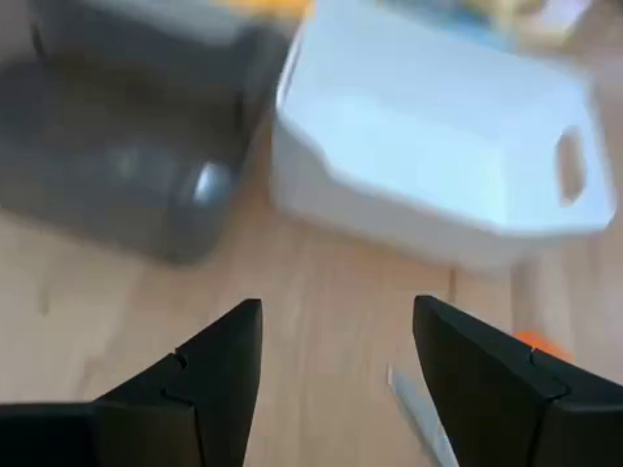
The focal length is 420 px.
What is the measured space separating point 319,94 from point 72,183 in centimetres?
21.4

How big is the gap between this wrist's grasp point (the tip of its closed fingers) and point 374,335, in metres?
0.15

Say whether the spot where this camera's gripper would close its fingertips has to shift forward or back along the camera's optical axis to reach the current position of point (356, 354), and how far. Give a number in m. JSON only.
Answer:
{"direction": "forward", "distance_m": 0.134}

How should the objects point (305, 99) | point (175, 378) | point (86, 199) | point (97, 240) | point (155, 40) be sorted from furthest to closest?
point (305, 99) → point (155, 40) → point (97, 240) → point (86, 199) → point (175, 378)

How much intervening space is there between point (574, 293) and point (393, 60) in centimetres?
21.3

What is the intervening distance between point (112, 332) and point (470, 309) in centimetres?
21.8

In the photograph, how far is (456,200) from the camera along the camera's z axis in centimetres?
32.0

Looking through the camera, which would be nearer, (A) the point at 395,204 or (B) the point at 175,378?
(B) the point at 175,378

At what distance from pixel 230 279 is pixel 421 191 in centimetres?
15.8

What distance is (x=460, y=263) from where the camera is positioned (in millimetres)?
288

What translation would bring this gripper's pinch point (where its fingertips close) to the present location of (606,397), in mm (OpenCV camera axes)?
(35, 2, -51)

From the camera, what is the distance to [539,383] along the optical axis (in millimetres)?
63

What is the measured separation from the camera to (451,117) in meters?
0.34

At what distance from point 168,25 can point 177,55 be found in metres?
0.02

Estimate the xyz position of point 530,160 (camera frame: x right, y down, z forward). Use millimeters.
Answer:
(162, -54, 317)

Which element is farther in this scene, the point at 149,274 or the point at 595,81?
the point at 595,81

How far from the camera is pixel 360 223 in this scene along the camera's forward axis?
0.868ft

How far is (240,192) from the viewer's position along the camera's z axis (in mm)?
276

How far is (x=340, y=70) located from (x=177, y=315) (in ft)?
0.71

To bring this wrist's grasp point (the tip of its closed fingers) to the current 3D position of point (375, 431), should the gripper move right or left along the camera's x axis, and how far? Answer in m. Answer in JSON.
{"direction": "right", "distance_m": 0.029}

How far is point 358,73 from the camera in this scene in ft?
1.05

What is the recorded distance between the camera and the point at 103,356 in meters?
0.21

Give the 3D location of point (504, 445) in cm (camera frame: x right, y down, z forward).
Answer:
(3.1, 3.5, 6.9)

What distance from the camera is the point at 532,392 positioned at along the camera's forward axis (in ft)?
0.20

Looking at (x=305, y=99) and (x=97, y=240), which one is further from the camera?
(x=305, y=99)

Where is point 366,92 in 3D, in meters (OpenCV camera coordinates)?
(0.043, -0.111, 0.335)

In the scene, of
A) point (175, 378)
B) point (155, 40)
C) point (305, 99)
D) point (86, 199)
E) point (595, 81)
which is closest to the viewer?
point (175, 378)
